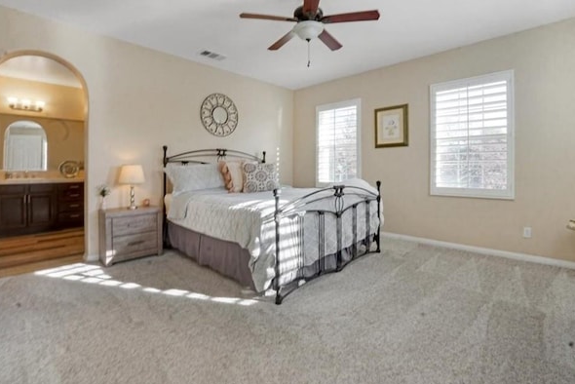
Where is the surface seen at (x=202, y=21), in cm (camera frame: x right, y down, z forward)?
(-96, -192, 335)

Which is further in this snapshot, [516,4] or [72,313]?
[516,4]

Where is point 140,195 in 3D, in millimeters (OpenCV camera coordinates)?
(-2015, 48, 4075)

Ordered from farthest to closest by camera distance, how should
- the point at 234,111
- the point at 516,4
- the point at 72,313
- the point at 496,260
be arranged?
the point at 234,111
the point at 496,260
the point at 516,4
the point at 72,313

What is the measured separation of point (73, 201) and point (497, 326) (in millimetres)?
6518

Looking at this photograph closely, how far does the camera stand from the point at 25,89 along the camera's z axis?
17.4 ft

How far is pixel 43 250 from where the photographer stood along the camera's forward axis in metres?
4.10

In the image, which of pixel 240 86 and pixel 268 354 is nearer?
pixel 268 354

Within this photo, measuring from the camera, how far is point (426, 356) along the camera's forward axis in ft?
5.86

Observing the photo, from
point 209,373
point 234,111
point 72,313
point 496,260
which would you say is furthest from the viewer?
point 234,111

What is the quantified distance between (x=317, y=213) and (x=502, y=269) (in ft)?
7.27

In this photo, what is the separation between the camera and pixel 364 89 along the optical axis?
16.4ft

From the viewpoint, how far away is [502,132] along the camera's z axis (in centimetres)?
365

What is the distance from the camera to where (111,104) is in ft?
12.3

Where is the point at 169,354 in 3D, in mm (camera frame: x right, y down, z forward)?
(-728, 998, 1819)

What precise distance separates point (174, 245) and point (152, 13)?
2.78m

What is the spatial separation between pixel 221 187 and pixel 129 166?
47.0 inches

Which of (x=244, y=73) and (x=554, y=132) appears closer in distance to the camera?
(x=554, y=132)

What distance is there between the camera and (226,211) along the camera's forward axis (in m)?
2.93

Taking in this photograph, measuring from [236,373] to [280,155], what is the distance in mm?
4607

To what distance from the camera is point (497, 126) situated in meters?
3.68

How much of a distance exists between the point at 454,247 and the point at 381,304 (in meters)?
2.25

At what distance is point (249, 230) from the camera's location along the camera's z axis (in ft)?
8.49
